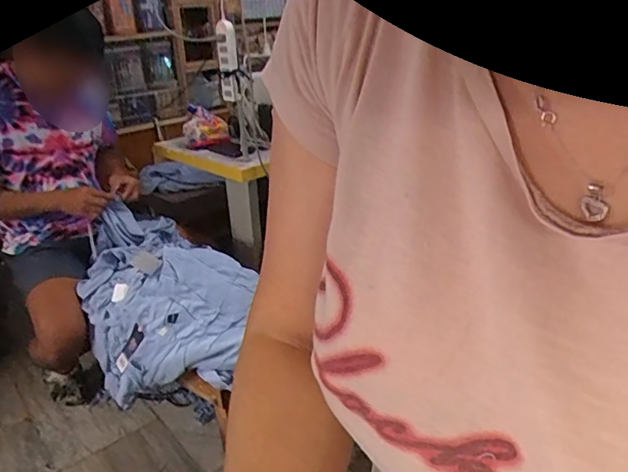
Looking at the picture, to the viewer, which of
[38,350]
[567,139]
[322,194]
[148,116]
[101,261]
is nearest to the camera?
[567,139]

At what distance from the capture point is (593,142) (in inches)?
7.09

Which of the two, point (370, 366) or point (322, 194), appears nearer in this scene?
point (370, 366)

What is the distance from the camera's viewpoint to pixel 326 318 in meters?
0.252

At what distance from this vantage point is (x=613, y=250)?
17.9cm

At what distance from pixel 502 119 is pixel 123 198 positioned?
1.553 metres

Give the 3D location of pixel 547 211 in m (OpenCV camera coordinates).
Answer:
(0.084, -0.009, 0.187)

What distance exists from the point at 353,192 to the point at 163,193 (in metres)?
2.117

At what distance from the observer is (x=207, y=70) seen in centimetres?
271.8

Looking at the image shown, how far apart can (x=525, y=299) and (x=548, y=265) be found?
16mm

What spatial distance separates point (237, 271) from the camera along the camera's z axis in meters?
1.278

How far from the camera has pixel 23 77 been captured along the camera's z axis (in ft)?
4.741

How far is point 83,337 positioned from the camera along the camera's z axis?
147.4 cm

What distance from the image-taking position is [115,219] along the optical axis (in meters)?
1.517

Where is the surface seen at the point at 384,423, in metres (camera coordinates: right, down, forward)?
(0.030, 0.081, 0.226)

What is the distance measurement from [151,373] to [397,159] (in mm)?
1017

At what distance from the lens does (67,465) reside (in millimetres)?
1514

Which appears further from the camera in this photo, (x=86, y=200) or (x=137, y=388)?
(x=86, y=200)

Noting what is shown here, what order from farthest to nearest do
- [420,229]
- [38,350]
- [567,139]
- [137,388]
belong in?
1. [38,350]
2. [137,388]
3. [420,229]
4. [567,139]

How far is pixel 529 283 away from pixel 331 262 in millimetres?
92

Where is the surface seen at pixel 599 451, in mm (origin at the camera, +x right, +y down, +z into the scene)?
(89, 67, 163)

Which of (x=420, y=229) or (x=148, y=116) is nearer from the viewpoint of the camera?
(x=420, y=229)

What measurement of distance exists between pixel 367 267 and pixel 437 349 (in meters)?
0.046
